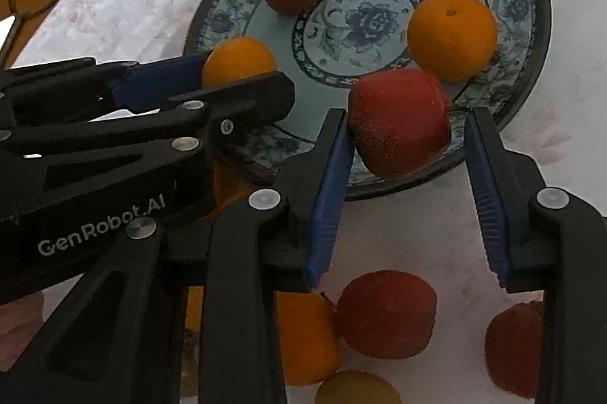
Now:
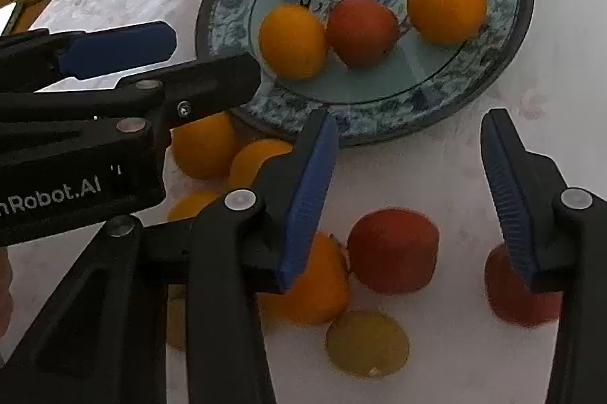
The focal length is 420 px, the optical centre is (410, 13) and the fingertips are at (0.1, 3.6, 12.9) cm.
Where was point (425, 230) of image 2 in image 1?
[422, 292]
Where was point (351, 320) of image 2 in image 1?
[344, 380]
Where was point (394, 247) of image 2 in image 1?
[389, 310]
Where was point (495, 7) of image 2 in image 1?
[507, 35]
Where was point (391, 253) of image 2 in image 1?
[386, 316]
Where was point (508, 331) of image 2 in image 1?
[507, 398]
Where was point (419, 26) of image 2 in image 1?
[420, 61]
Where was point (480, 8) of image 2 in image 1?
[490, 39]
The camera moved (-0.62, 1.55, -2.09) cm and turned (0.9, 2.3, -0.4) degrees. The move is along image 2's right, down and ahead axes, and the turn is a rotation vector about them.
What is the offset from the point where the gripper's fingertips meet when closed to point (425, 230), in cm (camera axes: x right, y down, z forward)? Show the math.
Match in image 1: (422, 292)
Lens distortion: too large to triangulate
Depth: about 12.3 cm
Right of the camera: about 0.5 cm
Down from the camera: about 7.1 cm
From the fingertips = (right, down, depth) - fingertips = (0.5, 7.1, 12.3) - (0.1, 3.6, 12.9) = (0.4, 3.5, -0.6) cm
Between the fingers? no
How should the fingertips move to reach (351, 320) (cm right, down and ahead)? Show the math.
Match in image 1: (344, 380)
Lens distortion: too large to triangulate
Depth: about 10.6 cm
Right of the camera: about -1.9 cm
Down from the camera: about 9.7 cm
From the fingertips = (right, down, depth) - fingertips = (-1.9, 9.7, 10.6) - (0.1, 3.6, 12.9) = (-2.0, 6.1, -2.3) cm
Between the fingers? no
